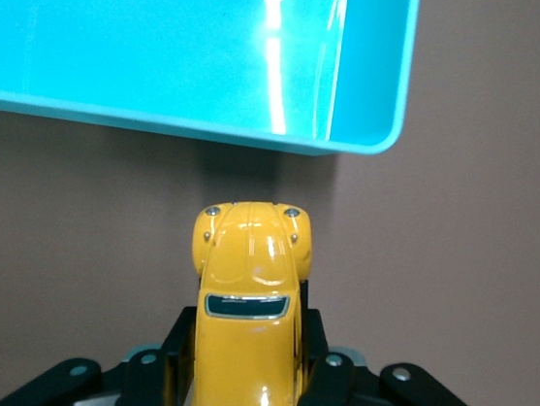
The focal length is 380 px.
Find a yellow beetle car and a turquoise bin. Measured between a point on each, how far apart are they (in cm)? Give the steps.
Yellow beetle car: pixel (250, 247), depth ≈ 14.5 cm
Turquoise bin: pixel (285, 57), depth ≈ 25.7 cm
Gap in the image plane ≈ 11.7 cm
Depth gap = 25.7 - 14.5 = 11.2 cm
Straight-line distance = √(gap in the image plane² + depth gap²) = √(11.7² + 11.2²) = 16.2 cm
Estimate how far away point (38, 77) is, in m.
0.245
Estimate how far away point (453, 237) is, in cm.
26.8
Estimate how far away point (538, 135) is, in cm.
27.2
